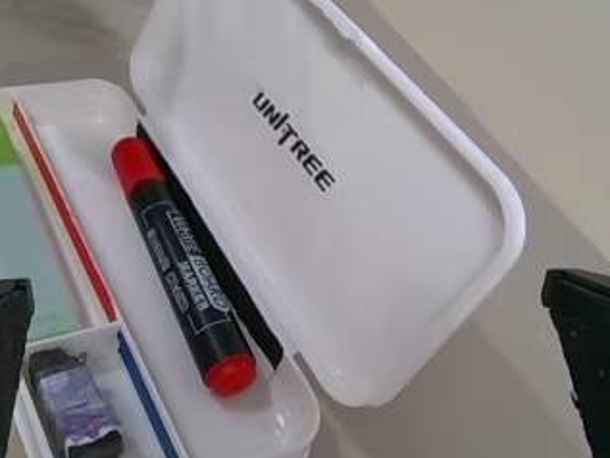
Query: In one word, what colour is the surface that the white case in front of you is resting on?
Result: Gray
Query: Which sits further from the lens, point column 399, row 322 or point column 270, row 295?
Result: point column 270, row 295
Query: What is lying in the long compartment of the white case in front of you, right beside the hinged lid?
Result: A whiteboard marker
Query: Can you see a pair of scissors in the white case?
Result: No, no scissors
